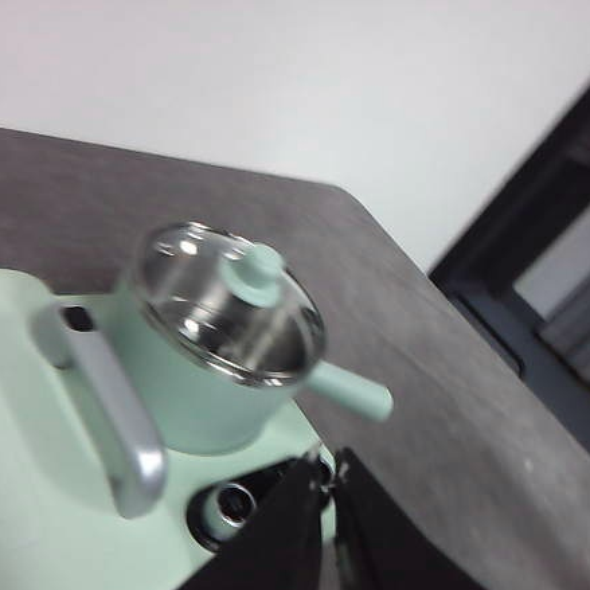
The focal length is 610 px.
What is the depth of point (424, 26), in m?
0.970
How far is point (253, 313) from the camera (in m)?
0.430
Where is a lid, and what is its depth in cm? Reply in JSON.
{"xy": [218, 292], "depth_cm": 42.3}
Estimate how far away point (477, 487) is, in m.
0.716
